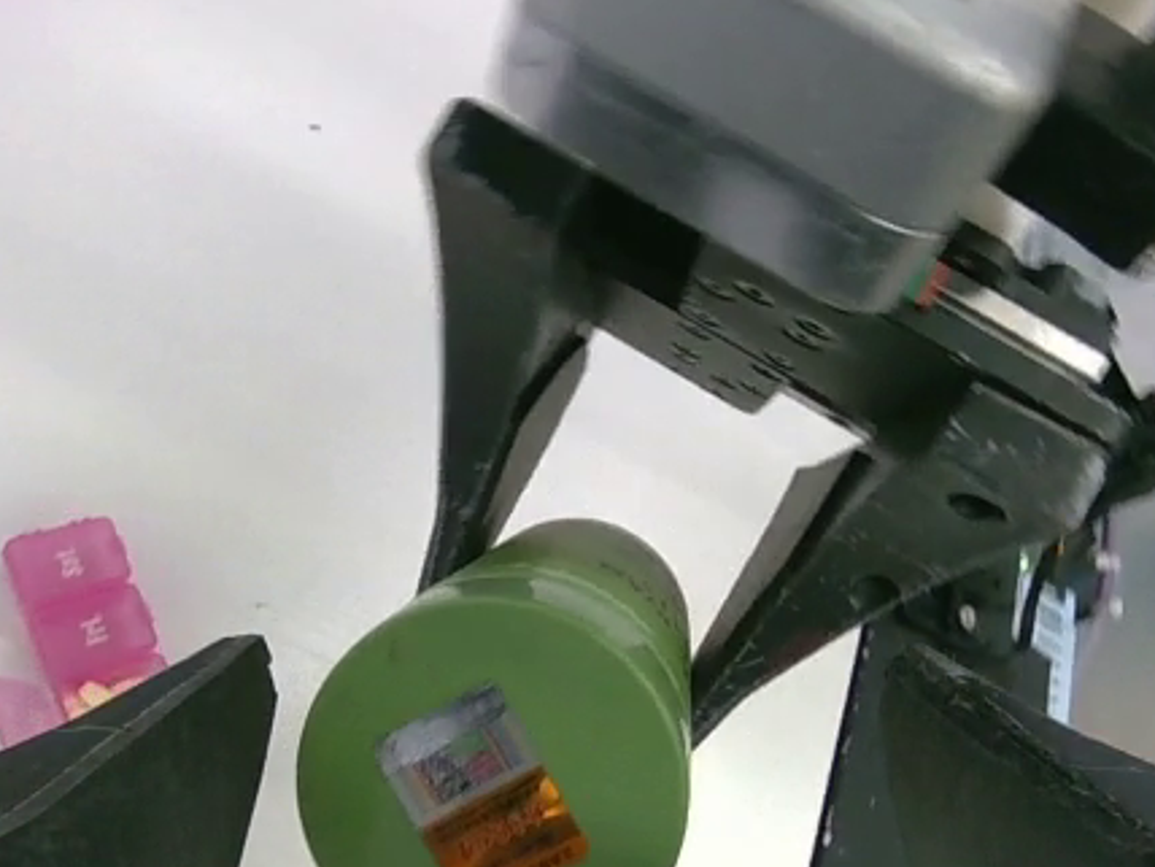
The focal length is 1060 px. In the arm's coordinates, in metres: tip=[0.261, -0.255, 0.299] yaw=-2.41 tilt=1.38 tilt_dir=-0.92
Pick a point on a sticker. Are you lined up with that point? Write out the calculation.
Sticker: at (497, 825)
Spot straight below the gripper: (568, 672)
Error right in the image ≈ -0.012 m
Error up in the image ≈ -0.024 m
Image right, in the arm's axes = (cos(yaw), sin(yaw)) = (cos(-2.41), sin(-2.41)) = (-0.744, -0.668)
Image up, in the arm's axes = (-sin(yaw), cos(yaw)) = (0.668, -0.744)
Move = error right × image right + error up × image up = -0.012 × (-0.744, -0.668) + (-0.024) × (0.668, -0.744) = (-0.007, 0.026) m
New position = tip + move = (0.261, -0.255) + (-0.007, 0.026) = (0.254, -0.229) m
Length of the move = √((-0.007)² + 0.026²) = 0.027 m
Lined up (within 0.02 m)? 0.027 ≥ 0.02, so no
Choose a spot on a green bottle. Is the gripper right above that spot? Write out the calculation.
Green bottle: at (497, 749)
Spot straight below the gripper: (568, 672)
Error right in the image ≈ -0.015 m
Error up in the image ≈ -0.016 m
Image right, in the arm's axes = (cos(yaw), sin(yaw)) = (cos(-2.41), sin(-2.41)) = (-0.744, -0.668)
Image up, in the arm's axes = (-sin(yaw), cos(yaw)) = (0.668, -0.744)
Move = error right × image right + error up × image up = -0.015 × (-0.744, -0.668) + (-0.016) × (0.668, -0.744) = (0.000, 0.022) m
New position = tip + move = (0.261, -0.255) + (0.000, 0.022) = (0.261, -0.233) m
Length of the move = √(0.000² + 0.022²) = 0.022 m
Lined up (within 0.02 m)? 0.022 ≥ 0.02, so no
